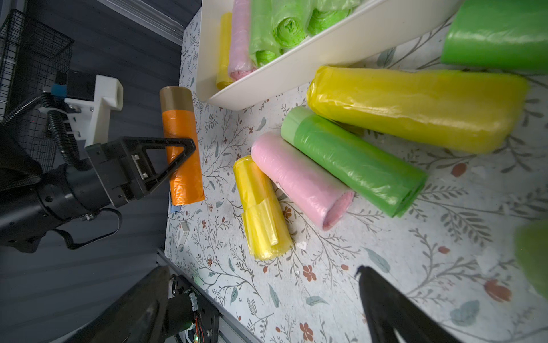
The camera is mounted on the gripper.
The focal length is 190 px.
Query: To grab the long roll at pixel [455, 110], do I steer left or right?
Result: Easy: right.
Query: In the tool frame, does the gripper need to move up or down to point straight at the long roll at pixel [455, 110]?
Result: Go up.
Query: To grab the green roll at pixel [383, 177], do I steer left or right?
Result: Easy: right.
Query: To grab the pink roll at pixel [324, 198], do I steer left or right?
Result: Easy: right.
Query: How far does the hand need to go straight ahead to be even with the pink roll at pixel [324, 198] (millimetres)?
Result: Close to 89 millimetres.
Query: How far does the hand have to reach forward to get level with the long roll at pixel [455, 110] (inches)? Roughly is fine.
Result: Roughly 3 inches.
